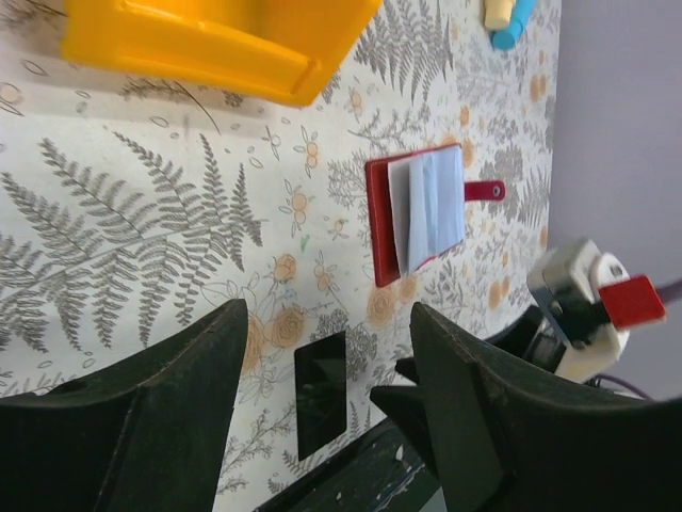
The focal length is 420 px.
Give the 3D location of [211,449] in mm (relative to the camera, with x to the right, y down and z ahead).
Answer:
(-31, 49, 107)

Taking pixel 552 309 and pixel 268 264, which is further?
pixel 268 264

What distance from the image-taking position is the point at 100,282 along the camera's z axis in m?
0.187

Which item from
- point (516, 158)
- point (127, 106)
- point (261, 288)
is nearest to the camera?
point (127, 106)

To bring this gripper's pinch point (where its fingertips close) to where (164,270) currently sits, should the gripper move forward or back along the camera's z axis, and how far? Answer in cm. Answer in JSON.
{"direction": "forward", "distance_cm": 5.9}

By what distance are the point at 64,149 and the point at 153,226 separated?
4.9 cm

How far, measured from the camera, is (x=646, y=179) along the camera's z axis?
0.652m

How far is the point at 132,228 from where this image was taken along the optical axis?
0.195 m

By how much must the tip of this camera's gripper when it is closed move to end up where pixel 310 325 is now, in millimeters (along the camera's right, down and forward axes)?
(-14, 28, 144)

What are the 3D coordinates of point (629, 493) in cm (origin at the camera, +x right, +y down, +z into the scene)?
(3.3, 2.6, 4.6)

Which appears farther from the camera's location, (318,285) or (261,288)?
(318,285)

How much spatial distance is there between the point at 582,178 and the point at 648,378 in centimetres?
35.2

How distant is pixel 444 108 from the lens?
404mm

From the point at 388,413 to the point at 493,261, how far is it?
0.310m

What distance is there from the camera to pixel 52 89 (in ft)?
0.545

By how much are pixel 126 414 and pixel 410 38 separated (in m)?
0.370

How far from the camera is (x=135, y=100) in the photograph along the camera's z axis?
0.625ft

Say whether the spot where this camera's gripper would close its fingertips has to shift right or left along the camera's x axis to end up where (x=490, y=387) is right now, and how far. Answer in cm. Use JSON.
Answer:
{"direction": "right", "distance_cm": 3.1}

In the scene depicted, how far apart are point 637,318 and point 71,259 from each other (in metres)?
0.238

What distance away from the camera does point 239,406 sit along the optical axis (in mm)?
252

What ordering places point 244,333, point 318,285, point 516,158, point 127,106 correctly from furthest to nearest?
point 516,158
point 318,285
point 127,106
point 244,333

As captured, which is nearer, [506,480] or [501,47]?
[506,480]

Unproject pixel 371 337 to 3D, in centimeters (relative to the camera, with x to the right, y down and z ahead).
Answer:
(3.2, 6.5, 34.9)

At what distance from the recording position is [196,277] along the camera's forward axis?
0.223m

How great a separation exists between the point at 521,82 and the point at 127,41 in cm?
54.3

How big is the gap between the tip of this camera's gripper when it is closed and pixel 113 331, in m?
0.111

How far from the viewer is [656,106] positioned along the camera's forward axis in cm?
63.1
